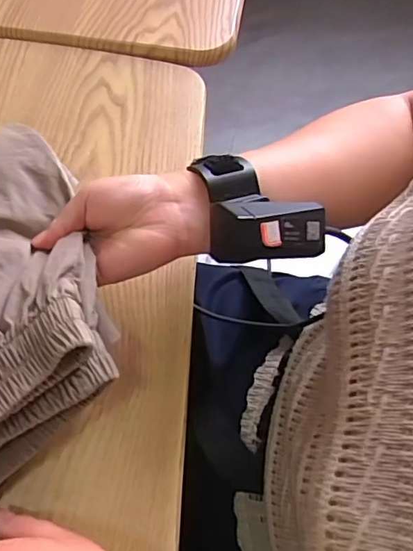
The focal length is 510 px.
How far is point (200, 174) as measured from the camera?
0.327 meters

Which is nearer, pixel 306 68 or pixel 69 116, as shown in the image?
pixel 69 116

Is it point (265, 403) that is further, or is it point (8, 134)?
point (265, 403)

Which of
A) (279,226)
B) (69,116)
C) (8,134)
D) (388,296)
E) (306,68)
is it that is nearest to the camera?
(388,296)

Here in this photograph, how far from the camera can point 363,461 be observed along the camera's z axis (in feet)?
0.800

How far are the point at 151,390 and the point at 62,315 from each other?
107mm

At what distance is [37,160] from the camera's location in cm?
35.2

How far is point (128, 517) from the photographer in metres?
0.332

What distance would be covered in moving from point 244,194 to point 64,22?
0.326 m

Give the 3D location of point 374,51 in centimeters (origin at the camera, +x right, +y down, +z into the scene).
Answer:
(51.0, -71.7, 164.4)

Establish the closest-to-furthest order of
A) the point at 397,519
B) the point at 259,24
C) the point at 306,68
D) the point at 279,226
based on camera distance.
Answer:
the point at 397,519, the point at 279,226, the point at 306,68, the point at 259,24

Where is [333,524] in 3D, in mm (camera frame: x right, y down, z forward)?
(48, 101, 243)

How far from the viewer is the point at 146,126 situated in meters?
0.460

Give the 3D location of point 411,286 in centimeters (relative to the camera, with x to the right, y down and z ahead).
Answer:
(9.0, 0.2, 25.9)

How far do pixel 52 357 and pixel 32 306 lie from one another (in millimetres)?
35

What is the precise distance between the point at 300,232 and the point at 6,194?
200 mm

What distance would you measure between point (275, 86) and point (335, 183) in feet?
4.074

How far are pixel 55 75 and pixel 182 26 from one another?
0.143m

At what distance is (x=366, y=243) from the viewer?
0.298m

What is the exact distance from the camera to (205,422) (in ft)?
1.655

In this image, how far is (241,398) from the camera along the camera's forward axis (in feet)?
1.624

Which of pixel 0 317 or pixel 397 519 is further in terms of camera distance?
pixel 0 317

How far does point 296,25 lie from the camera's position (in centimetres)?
174.9
